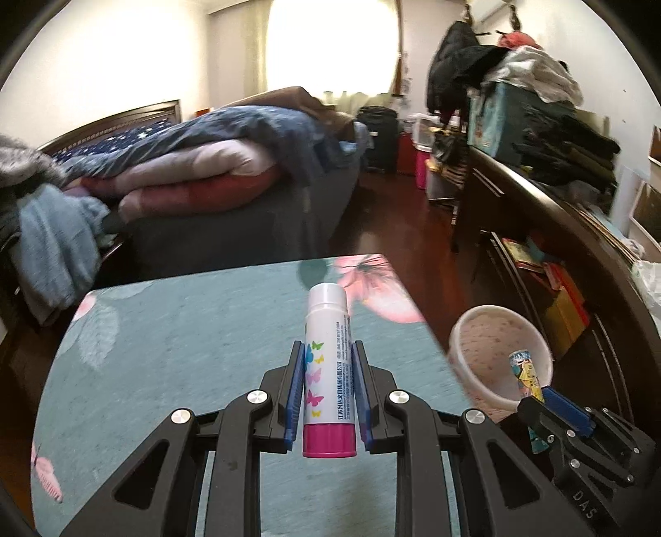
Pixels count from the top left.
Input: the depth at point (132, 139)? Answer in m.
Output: 1.332 metres
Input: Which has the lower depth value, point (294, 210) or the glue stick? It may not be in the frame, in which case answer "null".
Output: the glue stick
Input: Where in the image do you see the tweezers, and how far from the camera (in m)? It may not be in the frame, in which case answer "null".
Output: null
